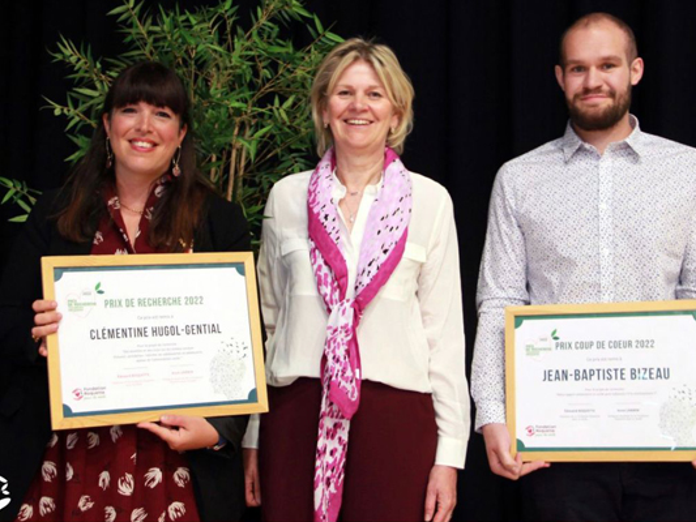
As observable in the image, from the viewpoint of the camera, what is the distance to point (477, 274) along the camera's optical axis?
11.4ft

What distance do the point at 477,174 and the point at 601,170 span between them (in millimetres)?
1093

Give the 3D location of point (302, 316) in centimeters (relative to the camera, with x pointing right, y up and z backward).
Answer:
(-11, -14, -228)

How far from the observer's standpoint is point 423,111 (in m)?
3.53

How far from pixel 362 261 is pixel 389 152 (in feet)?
1.21

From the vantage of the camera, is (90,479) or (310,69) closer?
(90,479)

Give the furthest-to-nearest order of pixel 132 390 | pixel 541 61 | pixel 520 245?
pixel 541 61
pixel 520 245
pixel 132 390

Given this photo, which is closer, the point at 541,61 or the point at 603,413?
the point at 603,413

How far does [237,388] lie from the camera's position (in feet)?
6.95

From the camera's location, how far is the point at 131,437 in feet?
6.91

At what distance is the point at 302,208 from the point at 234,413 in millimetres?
595

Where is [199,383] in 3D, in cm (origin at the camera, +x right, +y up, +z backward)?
(-34, -28, -210)

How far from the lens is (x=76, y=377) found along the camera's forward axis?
2.03 m

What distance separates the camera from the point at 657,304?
2.15 meters

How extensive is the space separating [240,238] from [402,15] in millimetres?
1597

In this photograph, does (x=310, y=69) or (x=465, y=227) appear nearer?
(x=310, y=69)

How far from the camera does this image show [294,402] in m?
2.27

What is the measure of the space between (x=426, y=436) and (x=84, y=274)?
0.91 metres

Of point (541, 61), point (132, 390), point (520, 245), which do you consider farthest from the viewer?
point (541, 61)

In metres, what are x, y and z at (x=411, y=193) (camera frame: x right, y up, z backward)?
(0.17, 0.18, -2.38)

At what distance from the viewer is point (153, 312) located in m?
2.11

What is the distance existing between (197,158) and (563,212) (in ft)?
3.24

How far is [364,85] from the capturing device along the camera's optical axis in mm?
2392
